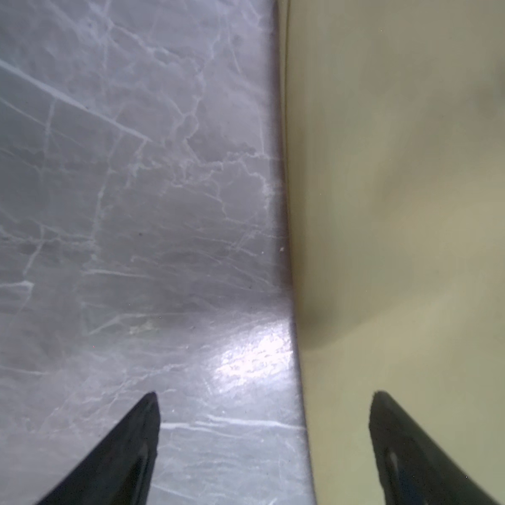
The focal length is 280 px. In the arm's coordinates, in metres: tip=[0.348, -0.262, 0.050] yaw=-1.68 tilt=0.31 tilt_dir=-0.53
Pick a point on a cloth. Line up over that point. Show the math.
Cloth: at (485, 263)
Where the gripper would land: (254, 352)
Offset right in the image ≈ 0.104 m
Offset up in the image ≈ 0.037 m
Image right, in the arm's axes = (cos(yaw), sin(yaw)) = (cos(-1.68), sin(-1.68)) = (-0.109, -0.994)
Image up, in the arm's axes = (-sin(yaw), cos(yaw)) = (0.994, -0.109)
Move = offset right × image right + offset up × image up = 0.104 × (-0.109, -0.994) + 0.037 × (0.994, -0.109) = (0.025, -0.107) m
New position = tip + move = (0.348, -0.262) + (0.025, -0.107) = (0.373, -0.369) m
Length of the move = √(0.025² + (-0.107)²) = 0.110 m
Lined up before the move (within 0.02 m)? 0.110 ≥ 0.02, so no
